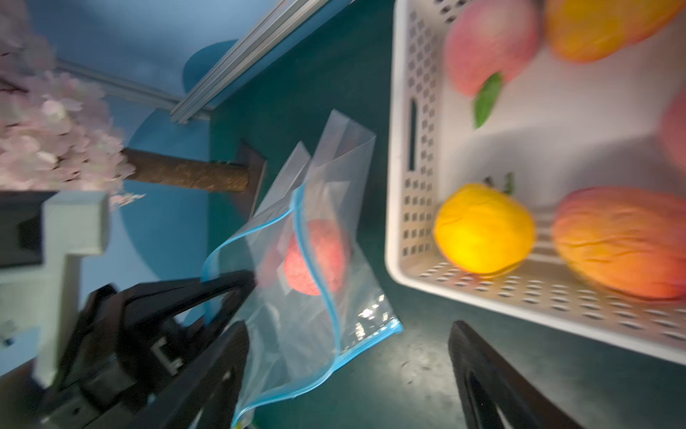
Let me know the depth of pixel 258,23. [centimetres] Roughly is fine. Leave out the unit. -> 42
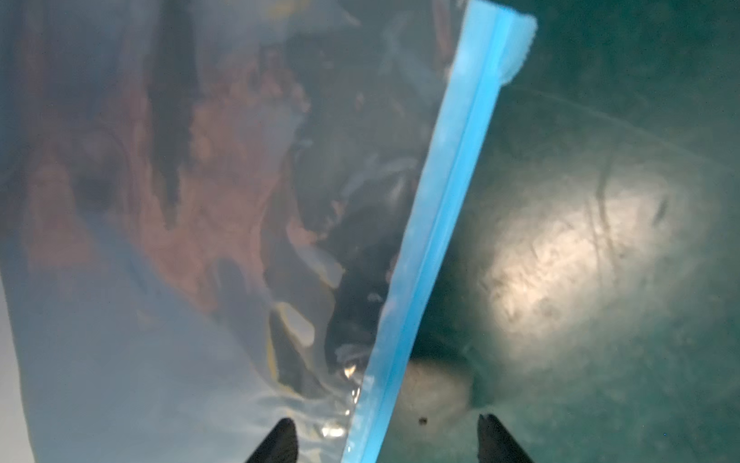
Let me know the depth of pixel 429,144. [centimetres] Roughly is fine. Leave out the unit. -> 8
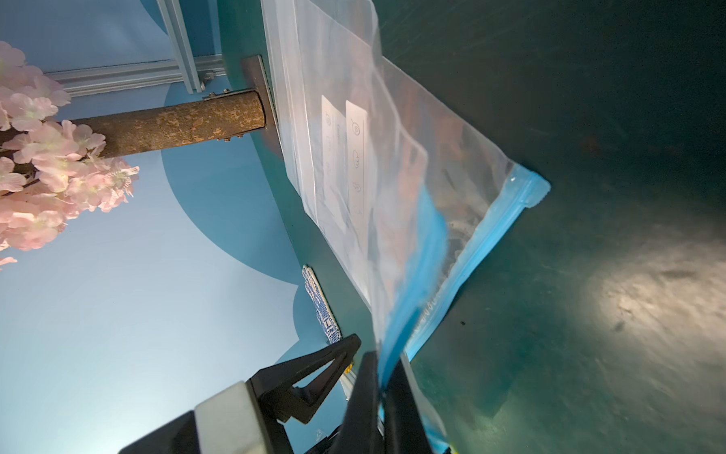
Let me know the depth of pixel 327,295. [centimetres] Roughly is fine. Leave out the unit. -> 55
